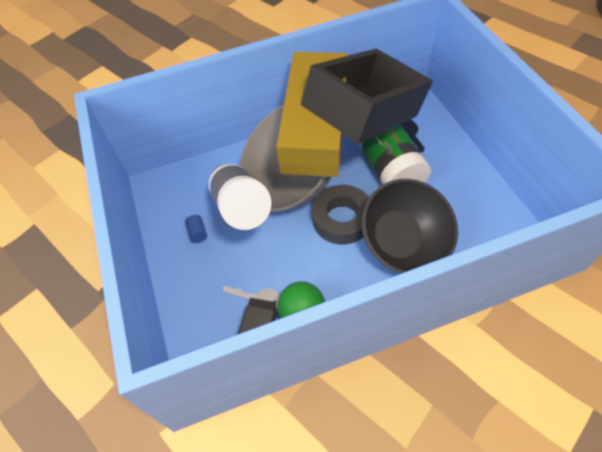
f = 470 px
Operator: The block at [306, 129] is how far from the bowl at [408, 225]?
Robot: 6 in
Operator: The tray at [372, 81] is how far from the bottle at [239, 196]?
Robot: 7 in
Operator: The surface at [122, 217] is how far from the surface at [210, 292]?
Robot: 4 in
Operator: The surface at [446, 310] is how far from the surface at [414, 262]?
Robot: 3 in
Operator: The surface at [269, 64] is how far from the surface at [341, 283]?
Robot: 9 in
